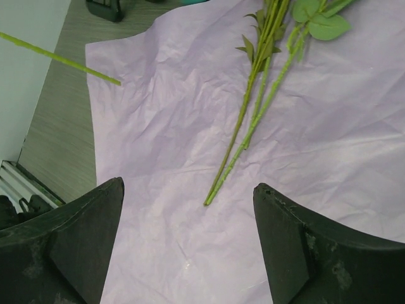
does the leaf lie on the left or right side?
right
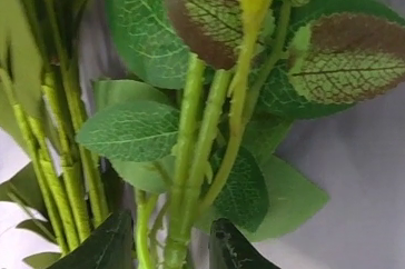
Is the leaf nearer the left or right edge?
left
